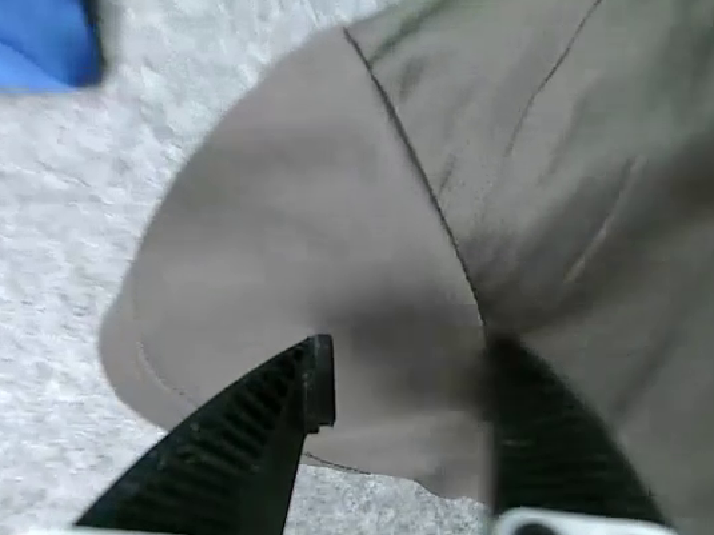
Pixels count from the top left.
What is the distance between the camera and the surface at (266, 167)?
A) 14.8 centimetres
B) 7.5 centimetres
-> A
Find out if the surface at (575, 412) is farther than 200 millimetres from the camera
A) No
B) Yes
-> A
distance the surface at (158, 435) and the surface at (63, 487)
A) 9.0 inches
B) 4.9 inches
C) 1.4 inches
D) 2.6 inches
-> C
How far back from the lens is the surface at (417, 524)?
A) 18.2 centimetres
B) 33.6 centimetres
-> A
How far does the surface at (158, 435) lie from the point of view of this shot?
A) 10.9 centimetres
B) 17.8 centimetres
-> B
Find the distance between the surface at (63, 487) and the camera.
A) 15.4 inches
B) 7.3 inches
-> B
